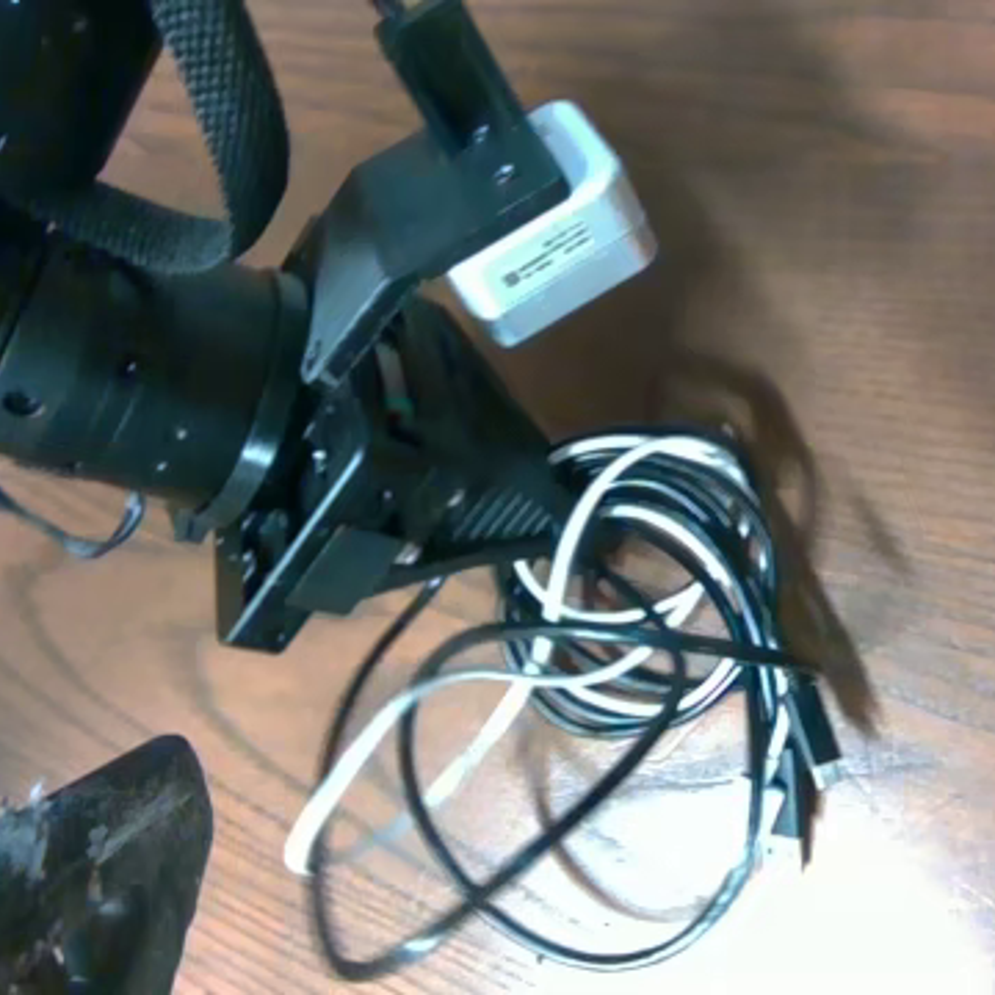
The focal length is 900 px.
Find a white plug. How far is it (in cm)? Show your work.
Pixel: (573, 252)
Edges: (448, 274), (623, 169)
Span in the image = √((623 - 448)² + (274 - 169)²) = 204 px
Actual span ≈ 4.0 cm
Distance = focal length × actual span / span in the image = 900 × 4.0 / 204 = 17.6 cm
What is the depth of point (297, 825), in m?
0.332
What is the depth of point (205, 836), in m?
0.096
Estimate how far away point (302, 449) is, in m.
0.192
